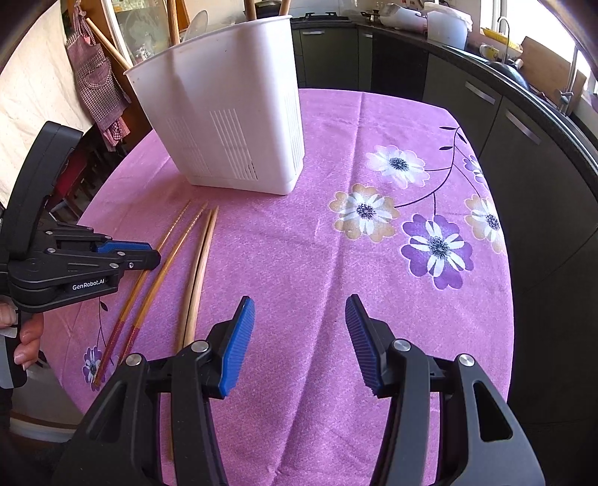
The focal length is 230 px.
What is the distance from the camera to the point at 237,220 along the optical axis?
20.8 cm

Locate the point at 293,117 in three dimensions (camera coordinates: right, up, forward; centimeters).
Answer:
(-0.3, 10.3, 16.4)

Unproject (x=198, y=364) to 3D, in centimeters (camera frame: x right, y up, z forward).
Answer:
(-3.4, -4.1, 6.7)

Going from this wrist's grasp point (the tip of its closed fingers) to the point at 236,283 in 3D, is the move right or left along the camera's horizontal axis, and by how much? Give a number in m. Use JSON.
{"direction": "left", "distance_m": 0.048}

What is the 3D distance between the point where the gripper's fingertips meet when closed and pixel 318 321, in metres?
0.030

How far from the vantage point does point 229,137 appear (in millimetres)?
164

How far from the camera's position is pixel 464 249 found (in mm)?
165

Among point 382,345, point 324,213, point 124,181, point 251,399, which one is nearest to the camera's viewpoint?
point 382,345

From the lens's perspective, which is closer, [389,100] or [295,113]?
[295,113]

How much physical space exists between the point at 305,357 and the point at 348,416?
5.1cm

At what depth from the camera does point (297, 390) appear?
0.129 metres

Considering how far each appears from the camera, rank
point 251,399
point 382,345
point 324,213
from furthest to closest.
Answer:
point 324,213, point 251,399, point 382,345

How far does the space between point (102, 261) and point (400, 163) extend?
29.1 centimetres

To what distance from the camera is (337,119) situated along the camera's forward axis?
0.940ft

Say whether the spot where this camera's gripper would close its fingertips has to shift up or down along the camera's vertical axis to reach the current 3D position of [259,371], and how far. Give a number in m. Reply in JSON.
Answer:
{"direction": "down", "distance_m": 0.048}

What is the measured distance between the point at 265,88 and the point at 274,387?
0.636 feet

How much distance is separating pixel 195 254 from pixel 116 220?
0.169 metres

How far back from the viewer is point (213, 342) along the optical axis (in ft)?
0.269

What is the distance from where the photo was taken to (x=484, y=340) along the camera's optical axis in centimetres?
12.2

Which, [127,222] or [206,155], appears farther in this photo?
[127,222]

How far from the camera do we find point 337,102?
32.0 cm

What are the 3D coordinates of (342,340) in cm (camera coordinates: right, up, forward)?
(3.0, -6.3, 14.4)

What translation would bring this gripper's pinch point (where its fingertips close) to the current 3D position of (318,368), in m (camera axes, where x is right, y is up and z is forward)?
(0.013, -0.043, 0.006)

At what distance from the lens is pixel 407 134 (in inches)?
10.13

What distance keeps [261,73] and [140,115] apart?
1.322 metres

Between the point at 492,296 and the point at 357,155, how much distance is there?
0.199 m

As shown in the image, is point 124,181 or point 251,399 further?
point 124,181
